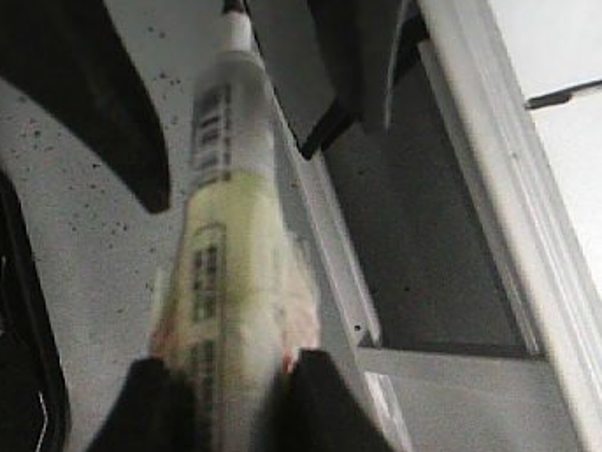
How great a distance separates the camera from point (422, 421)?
594 millimetres

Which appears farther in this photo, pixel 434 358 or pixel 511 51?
pixel 434 358

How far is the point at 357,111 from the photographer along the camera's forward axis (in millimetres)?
145

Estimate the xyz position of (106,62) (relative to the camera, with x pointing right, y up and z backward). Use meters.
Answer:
(-0.028, 0.024, -0.120)

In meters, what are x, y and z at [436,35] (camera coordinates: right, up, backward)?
(0.044, 0.062, -0.284)

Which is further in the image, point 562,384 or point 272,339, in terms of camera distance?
point 562,384

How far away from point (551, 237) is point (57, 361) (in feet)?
2.712

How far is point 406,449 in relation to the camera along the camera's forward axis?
66.5cm

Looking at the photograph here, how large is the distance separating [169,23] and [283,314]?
1055 mm

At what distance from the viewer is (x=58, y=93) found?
0.392 feet

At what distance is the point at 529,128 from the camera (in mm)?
273

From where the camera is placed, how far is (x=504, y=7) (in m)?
0.273

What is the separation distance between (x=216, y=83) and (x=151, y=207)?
0.98 inches

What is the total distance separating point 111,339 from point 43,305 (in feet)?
0.316

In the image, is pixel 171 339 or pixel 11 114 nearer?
pixel 171 339

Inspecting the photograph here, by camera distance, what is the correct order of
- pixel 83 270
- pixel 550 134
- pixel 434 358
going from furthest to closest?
1. pixel 83 270
2. pixel 434 358
3. pixel 550 134

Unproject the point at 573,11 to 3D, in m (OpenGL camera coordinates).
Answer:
(0.079, 0.063, -0.260)

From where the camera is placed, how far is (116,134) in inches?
5.09

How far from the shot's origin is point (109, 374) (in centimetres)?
105.2

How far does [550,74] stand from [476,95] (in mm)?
23

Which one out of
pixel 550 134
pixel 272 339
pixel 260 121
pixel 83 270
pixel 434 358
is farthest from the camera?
pixel 83 270

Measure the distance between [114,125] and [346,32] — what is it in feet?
0.124

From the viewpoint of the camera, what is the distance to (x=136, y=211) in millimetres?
1085
